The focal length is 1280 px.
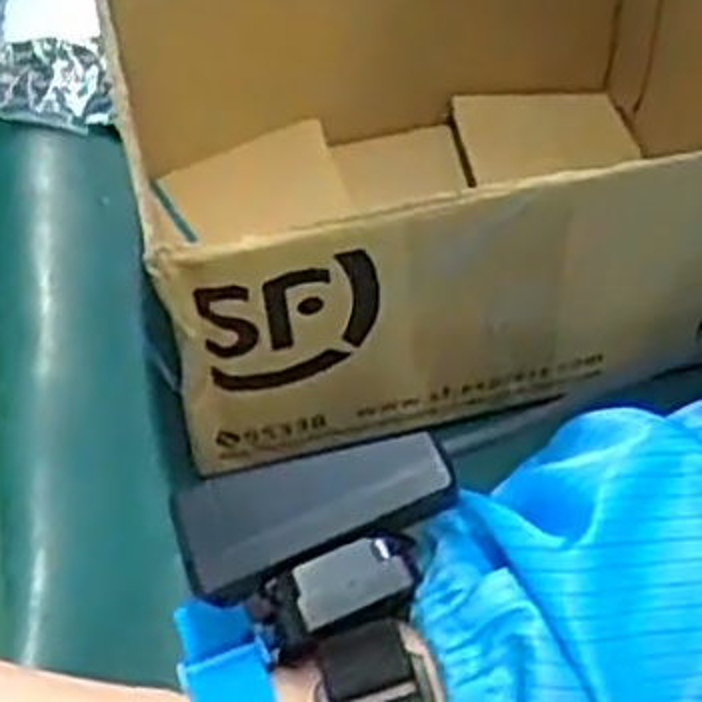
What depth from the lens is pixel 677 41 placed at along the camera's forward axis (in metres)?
0.446

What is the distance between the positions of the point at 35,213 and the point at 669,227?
248mm

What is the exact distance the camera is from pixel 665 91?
456 millimetres

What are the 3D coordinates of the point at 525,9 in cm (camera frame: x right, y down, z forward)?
(6.6, -13.1, 48.6)

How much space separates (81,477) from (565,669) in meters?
0.184

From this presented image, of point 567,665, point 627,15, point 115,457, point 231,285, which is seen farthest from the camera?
point 627,15

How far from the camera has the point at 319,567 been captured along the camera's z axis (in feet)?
1.004

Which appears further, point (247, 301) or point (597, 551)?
point (247, 301)

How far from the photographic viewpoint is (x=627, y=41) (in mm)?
489

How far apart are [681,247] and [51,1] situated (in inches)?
13.28

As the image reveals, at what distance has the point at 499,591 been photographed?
31.1 cm

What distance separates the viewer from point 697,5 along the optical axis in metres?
0.426

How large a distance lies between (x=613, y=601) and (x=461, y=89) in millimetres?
261

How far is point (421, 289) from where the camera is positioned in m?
0.372

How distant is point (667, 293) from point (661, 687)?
136mm

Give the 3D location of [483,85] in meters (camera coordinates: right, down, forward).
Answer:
(0.052, -0.106, 0.507)

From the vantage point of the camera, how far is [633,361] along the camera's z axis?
418 mm

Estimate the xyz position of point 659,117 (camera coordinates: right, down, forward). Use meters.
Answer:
(0.111, -0.084, 0.459)

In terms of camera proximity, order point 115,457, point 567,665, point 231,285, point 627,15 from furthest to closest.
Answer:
point 627,15
point 115,457
point 231,285
point 567,665

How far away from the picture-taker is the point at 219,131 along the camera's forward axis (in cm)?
50.6

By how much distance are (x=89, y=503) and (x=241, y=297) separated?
10.0 cm

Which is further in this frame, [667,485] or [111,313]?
[111,313]

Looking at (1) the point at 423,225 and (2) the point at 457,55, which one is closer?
(1) the point at 423,225
